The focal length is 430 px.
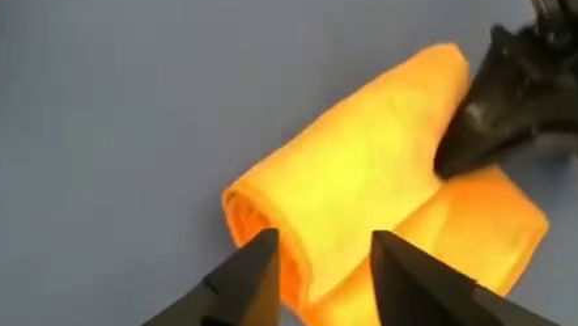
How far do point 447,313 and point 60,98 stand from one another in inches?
8.01

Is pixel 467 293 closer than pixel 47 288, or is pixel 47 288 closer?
pixel 467 293

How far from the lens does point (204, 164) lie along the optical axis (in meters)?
0.22

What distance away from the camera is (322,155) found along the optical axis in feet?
0.69

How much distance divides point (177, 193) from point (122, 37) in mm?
92

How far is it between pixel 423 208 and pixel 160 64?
0.17 metres

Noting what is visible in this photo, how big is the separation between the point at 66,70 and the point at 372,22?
0.19 metres

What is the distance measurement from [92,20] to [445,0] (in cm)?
24.9

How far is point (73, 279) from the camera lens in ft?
0.59

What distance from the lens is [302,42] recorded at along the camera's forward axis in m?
0.27

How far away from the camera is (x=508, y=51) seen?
0.23m

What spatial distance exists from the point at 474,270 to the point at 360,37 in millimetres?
161

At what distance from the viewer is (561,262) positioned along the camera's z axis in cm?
27.1

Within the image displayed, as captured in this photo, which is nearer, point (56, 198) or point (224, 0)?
point (56, 198)

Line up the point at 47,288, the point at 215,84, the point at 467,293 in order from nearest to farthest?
the point at 467,293
the point at 47,288
the point at 215,84

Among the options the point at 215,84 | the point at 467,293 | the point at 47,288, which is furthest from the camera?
the point at 215,84

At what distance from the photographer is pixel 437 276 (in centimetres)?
7.8

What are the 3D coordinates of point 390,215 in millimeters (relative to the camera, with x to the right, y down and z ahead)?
(53, 28, 223)

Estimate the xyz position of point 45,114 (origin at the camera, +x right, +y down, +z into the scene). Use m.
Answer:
(-0.116, -0.023, 0.202)

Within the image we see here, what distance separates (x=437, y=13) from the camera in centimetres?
31.8

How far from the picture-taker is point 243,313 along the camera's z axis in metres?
0.06

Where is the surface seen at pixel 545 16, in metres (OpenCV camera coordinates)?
(0.127, -0.072, 0.212)
